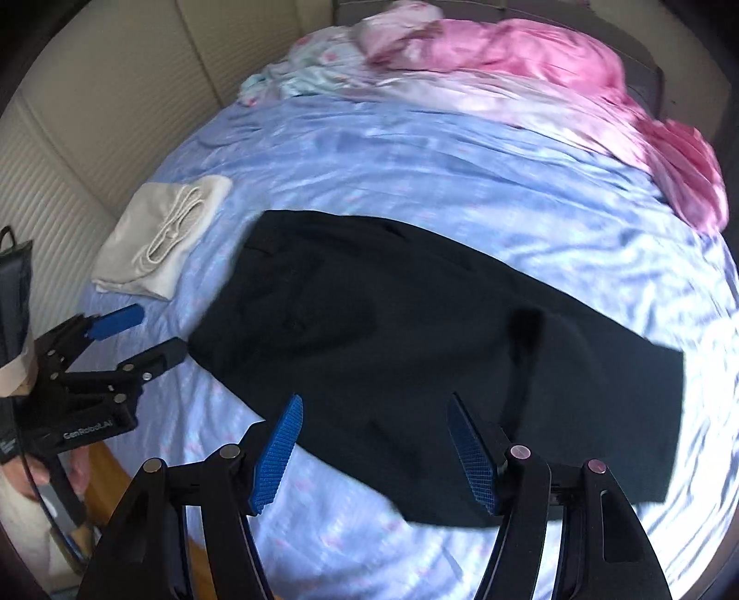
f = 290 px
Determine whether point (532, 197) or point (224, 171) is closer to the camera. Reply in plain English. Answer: Point (532, 197) is in front.
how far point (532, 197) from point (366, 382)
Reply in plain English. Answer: Best guess: 34.7 centimeters.
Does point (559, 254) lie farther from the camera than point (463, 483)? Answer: yes
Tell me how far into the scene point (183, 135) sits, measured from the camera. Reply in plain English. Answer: Looks like 99.8 centimeters.
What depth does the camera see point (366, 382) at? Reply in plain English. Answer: Approximately 27.2 centimeters.
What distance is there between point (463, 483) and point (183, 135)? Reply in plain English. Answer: Roughly 172.3 centimeters in a straight line.
